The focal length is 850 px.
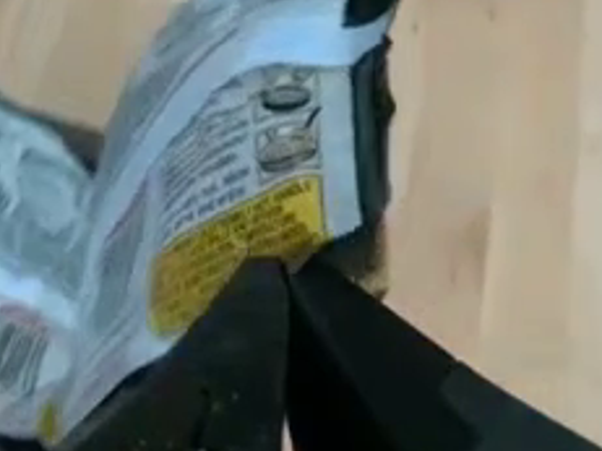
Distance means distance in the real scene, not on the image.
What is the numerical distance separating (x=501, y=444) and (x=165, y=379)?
0.027 m

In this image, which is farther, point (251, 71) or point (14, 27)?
point (14, 27)

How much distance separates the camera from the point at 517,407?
70 millimetres

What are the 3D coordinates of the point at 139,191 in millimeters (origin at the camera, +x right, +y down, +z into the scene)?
(-29, -6, 150)

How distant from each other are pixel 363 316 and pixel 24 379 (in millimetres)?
225

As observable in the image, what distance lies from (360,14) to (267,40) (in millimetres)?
16

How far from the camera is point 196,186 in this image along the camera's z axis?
0.136m

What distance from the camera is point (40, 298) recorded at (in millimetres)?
289

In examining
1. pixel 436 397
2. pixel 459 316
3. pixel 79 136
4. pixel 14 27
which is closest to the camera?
pixel 436 397

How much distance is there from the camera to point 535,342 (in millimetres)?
436

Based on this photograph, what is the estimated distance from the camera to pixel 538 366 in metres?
0.433

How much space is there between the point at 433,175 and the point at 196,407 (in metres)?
0.386

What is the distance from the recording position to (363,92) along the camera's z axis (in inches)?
5.01

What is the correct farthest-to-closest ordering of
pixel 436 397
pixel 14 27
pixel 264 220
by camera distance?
pixel 14 27
pixel 264 220
pixel 436 397

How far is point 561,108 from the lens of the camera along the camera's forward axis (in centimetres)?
48.7

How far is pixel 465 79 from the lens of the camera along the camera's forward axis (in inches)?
18.43

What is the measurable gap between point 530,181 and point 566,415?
0.119 metres

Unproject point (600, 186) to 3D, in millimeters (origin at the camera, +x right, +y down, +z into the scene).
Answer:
(160, -23, 480)

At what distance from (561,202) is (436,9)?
124 mm

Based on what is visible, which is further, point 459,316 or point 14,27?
point 459,316

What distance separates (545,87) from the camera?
0.488 meters

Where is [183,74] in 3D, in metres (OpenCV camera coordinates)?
(-0.022, -0.028, 0.153)

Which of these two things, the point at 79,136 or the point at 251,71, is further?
the point at 79,136
